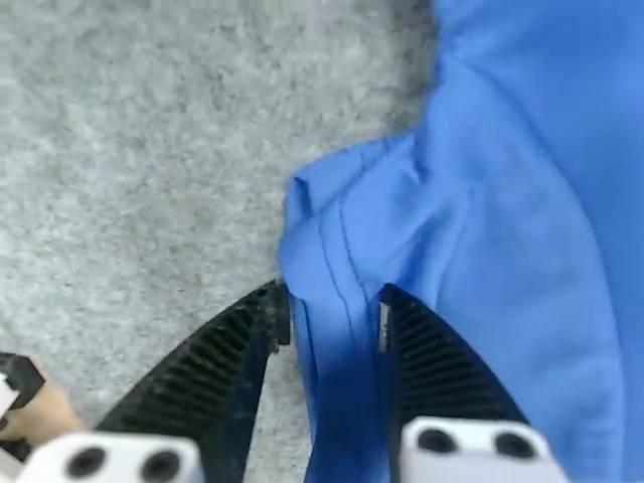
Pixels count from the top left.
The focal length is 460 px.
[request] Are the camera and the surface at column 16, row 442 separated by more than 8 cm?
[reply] Yes
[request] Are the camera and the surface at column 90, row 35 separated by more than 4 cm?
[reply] Yes
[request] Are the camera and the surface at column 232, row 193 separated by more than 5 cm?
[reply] Yes
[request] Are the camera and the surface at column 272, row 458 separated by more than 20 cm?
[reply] No
